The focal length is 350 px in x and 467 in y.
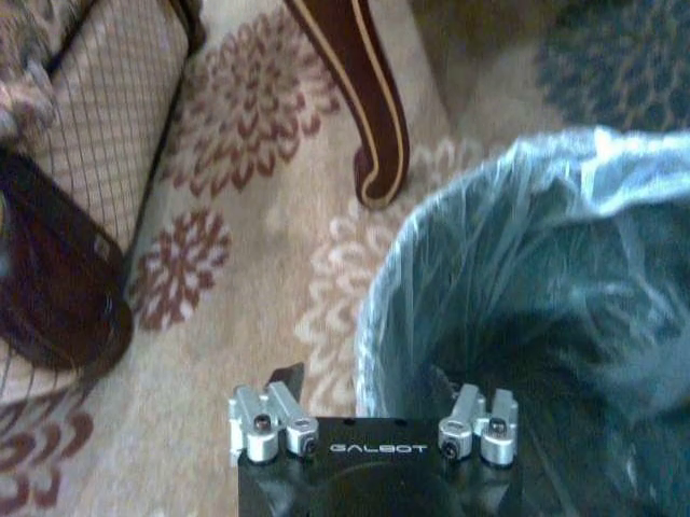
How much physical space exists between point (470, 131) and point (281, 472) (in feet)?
1.95

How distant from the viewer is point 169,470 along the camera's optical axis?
503mm

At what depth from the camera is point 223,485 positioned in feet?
1.54

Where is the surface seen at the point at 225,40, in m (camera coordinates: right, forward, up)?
(-0.380, 1.075, 0.511)

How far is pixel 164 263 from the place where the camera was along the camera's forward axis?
0.71 meters

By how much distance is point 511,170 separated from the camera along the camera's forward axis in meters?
0.23

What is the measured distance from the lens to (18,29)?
0.50m

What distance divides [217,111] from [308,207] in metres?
0.42

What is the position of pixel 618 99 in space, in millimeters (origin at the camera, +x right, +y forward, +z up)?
(436, 563, 196)

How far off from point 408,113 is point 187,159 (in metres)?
0.54

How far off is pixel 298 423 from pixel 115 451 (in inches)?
21.58

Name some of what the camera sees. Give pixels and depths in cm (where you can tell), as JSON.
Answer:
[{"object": "curved table leg", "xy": [372, 108], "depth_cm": 49.1}, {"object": "bin", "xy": [518, 312]}]

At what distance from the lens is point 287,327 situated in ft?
1.83

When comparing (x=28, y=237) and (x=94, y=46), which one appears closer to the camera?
(x=28, y=237)

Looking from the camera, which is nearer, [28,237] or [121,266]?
[28,237]

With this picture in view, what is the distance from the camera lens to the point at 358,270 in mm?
567

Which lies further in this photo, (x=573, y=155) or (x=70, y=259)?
(x=70, y=259)

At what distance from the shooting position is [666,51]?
57.6cm
